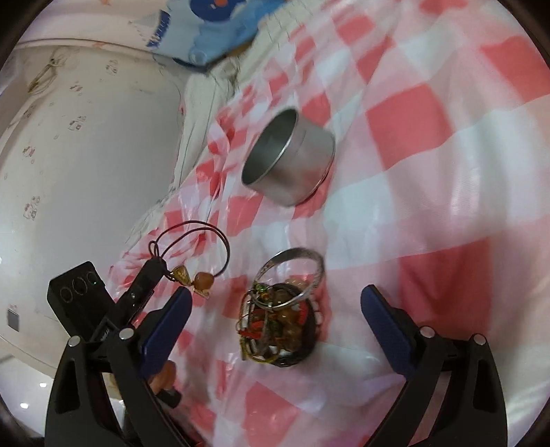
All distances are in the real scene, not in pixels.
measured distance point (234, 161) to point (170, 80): 102cm.
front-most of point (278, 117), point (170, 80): Point (278, 117).
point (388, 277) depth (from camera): 11cm.
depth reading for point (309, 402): 11cm.
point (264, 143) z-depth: 25cm.
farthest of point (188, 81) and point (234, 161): Point (188, 81).
